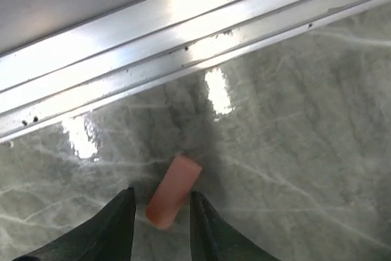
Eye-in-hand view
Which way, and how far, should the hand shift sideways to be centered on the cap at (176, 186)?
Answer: right 6 mm
